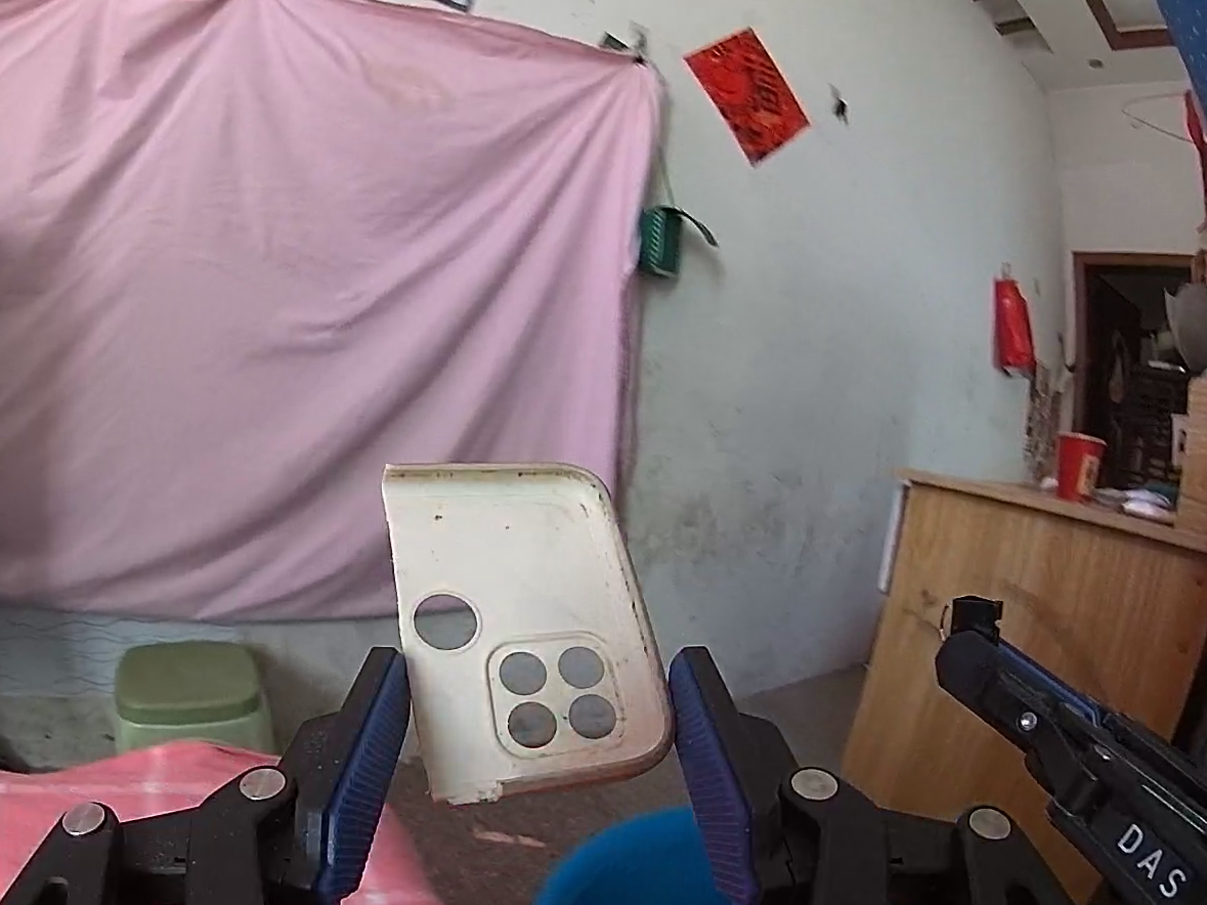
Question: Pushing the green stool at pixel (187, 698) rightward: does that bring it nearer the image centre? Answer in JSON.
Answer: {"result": "yes"}

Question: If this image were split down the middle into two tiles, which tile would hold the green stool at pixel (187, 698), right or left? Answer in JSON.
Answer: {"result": "left"}

